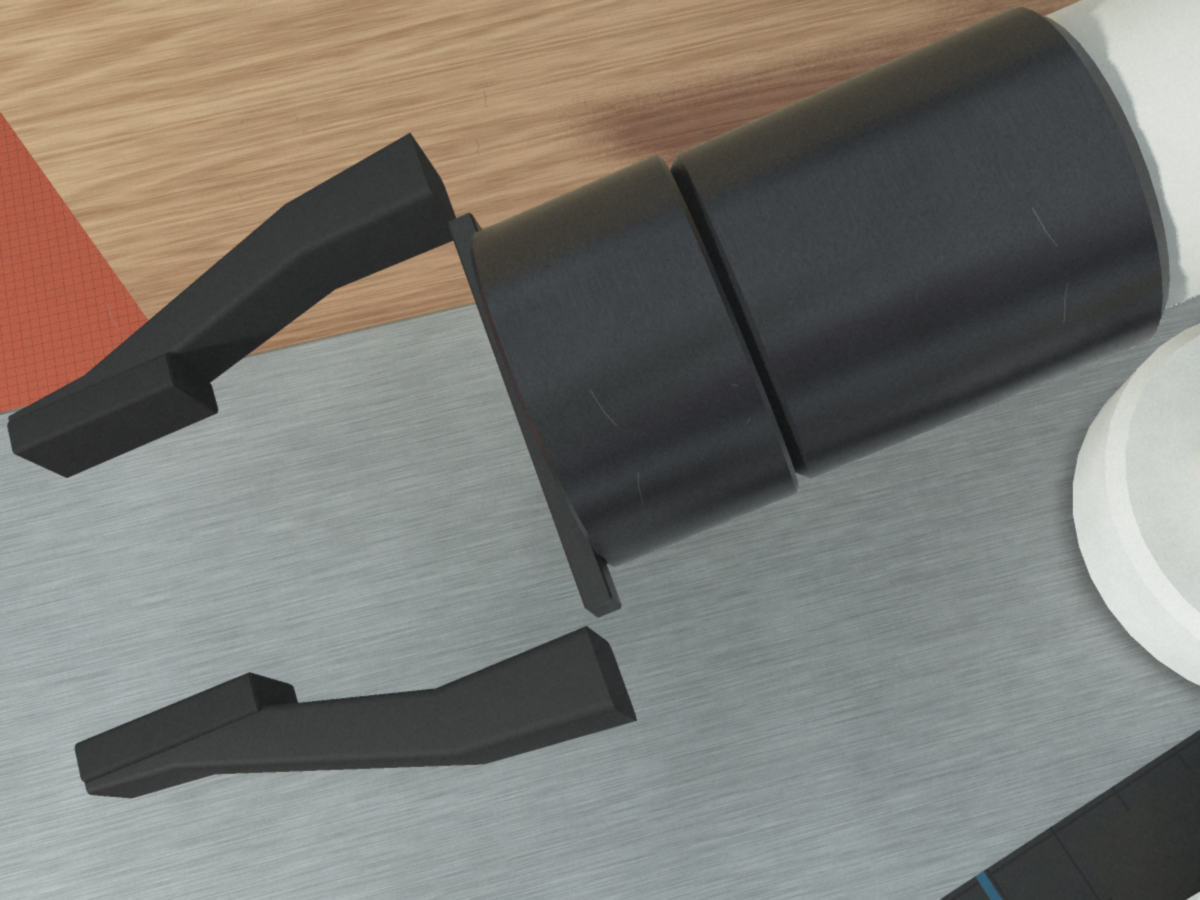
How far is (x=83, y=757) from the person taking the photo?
27.4 centimetres

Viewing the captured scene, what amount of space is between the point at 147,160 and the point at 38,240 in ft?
1.92

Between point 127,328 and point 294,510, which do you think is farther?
point 127,328

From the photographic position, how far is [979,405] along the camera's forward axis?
0.27m

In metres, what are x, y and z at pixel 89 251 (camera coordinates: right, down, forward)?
(-0.440, -0.171, 1.164)

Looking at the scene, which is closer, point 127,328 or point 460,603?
point 460,603

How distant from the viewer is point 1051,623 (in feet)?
1.27

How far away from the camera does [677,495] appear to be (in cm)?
25.9

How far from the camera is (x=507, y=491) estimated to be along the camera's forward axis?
15.82 inches

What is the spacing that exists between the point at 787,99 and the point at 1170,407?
418mm

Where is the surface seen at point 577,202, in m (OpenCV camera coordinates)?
(-0.004, -0.049, 0.265)

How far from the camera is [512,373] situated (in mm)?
249

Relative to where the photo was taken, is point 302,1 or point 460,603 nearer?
point 460,603

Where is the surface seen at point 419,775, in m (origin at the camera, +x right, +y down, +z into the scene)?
(-0.050, 0.090, 0.373)

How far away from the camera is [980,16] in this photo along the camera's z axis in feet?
2.36

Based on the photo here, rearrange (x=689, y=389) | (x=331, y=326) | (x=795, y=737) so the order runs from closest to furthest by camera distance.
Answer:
(x=689, y=389) → (x=795, y=737) → (x=331, y=326)

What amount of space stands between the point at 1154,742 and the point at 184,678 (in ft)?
0.90

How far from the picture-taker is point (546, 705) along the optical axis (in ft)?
0.84

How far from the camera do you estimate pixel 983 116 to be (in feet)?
0.80

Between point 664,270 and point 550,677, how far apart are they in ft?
0.26

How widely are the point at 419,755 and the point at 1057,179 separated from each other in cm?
15.9

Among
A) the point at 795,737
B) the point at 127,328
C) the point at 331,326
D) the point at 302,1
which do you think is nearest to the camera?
the point at 795,737

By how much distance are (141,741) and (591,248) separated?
134mm
